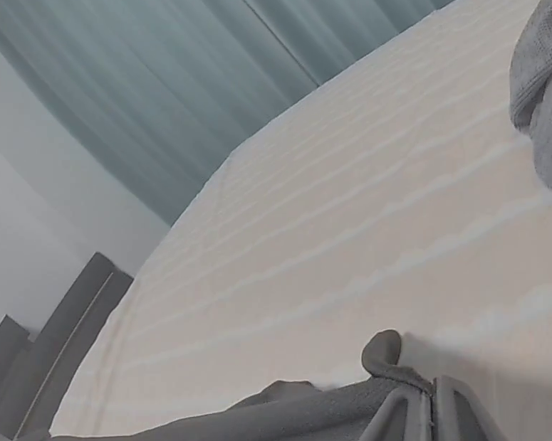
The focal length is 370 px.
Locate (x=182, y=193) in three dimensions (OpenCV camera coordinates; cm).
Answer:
(-60.5, -16.9, 248.3)

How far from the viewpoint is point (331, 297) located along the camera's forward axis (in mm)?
309

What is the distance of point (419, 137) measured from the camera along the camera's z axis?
382 mm

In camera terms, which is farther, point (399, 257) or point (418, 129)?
point (418, 129)

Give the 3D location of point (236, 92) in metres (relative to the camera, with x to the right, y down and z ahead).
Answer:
(-0.213, -0.605, 1.791)

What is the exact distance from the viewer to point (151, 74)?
191.9 cm

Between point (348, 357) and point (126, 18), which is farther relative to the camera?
point (126, 18)

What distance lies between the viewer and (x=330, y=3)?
1307mm

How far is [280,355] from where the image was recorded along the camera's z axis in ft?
1.026

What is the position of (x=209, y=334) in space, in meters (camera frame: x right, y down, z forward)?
(-0.083, 0.134, 0.454)

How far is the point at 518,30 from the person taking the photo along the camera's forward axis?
0.378m

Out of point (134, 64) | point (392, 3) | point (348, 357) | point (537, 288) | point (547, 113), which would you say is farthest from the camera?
point (134, 64)

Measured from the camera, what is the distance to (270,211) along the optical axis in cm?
59.4

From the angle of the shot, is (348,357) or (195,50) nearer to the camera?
(348,357)

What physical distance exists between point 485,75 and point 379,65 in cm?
47.1

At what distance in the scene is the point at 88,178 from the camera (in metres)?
2.426

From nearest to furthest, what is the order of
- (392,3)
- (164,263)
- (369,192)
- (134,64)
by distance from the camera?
(369,192) → (164,263) → (392,3) → (134,64)

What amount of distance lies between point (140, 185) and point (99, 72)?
797mm

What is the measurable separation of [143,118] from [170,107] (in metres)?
0.233

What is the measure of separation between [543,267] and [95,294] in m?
2.489

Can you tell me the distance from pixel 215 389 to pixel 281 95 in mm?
1524

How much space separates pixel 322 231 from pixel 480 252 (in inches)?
8.34

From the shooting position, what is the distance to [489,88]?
1.104 ft
